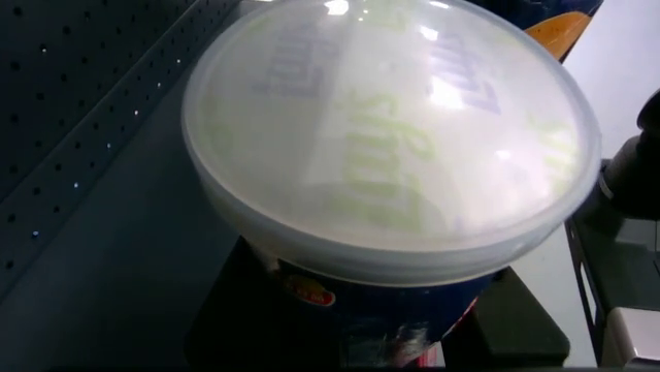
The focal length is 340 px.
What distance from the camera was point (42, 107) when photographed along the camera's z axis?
0.258 metres

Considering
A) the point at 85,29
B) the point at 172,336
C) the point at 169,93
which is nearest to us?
the point at 172,336

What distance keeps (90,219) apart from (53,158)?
0.056 meters

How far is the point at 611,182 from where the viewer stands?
0.405m

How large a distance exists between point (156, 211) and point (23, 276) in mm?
101

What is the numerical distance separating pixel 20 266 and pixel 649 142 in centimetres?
60.2

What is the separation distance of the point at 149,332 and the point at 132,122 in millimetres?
217

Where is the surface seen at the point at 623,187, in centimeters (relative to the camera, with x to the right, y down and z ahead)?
(34.7, -0.4, 39.1)

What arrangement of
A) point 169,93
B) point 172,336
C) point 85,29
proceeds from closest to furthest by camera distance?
point 172,336 → point 85,29 → point 169,93

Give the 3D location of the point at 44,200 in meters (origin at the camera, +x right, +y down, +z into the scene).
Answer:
(-0.223, 0.008, 0.266)

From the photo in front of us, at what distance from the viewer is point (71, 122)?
0.283 m

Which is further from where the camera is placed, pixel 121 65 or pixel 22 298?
pixel 121 65

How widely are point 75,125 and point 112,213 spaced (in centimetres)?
8.0

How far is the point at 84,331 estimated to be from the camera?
232mm

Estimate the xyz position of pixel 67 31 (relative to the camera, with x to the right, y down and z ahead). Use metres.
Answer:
(-0.203, -0.125, 0.263)

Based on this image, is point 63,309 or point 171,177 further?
point 171,177

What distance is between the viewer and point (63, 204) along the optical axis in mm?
281

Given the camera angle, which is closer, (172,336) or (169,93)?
(172,336)

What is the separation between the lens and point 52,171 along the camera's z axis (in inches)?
10.61

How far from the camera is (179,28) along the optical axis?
0.394 metres

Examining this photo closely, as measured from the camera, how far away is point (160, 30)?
0.363m

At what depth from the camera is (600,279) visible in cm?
36.6

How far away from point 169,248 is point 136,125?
0.158 m
